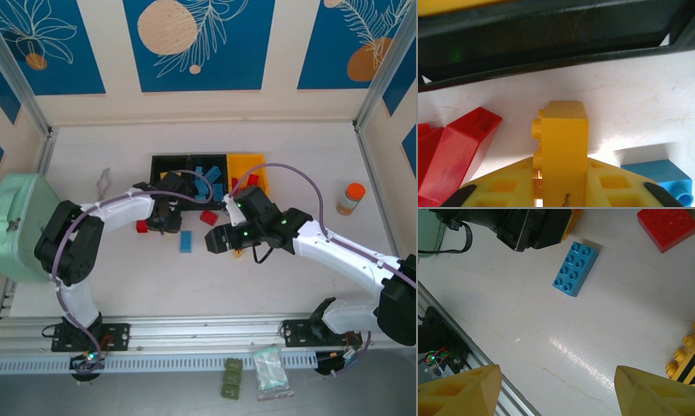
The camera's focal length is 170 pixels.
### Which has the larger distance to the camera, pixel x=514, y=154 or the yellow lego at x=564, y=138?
pixel x=514, y=154

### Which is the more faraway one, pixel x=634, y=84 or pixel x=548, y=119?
pixel x=634, y=84

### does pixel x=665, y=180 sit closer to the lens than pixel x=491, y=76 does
No

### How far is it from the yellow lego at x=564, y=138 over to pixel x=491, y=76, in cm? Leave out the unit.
3.9

